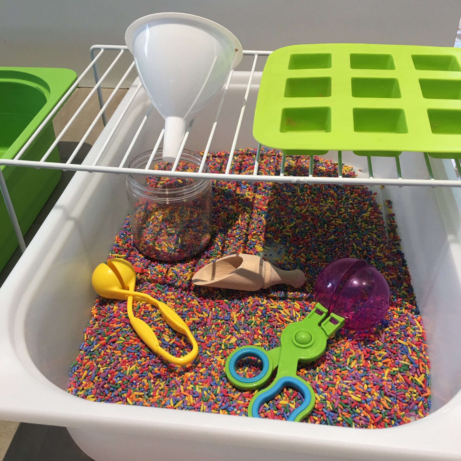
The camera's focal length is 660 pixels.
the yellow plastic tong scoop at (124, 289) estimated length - 13.3 cm
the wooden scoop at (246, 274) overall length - 11.1 cm
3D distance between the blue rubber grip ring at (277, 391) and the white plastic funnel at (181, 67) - 29.5 cm
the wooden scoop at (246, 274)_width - 3.6 cm
